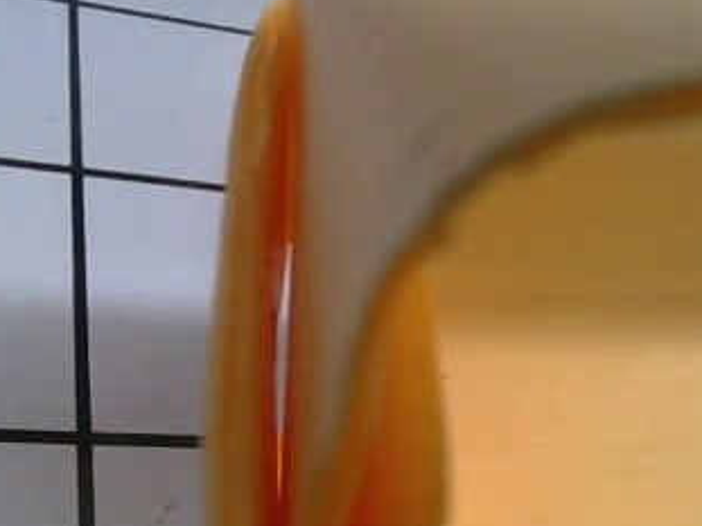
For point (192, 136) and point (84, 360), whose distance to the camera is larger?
point (192, 136)
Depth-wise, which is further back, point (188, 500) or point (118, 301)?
point (118, 301)
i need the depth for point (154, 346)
approximately 24.2 centimetres
